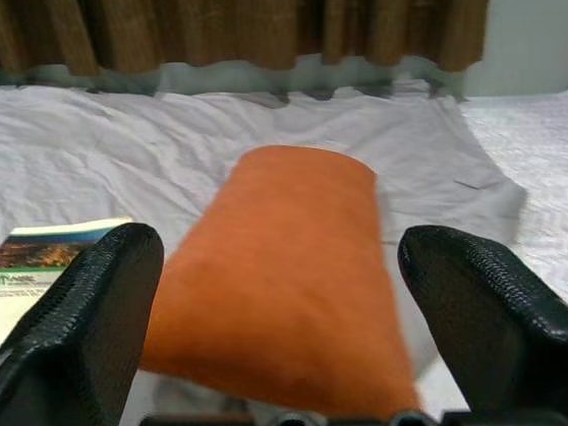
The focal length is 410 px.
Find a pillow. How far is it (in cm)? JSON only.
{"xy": [283, 266], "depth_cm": 33.1}
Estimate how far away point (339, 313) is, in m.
0.298
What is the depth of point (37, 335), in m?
0.060
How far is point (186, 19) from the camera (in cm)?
99.0
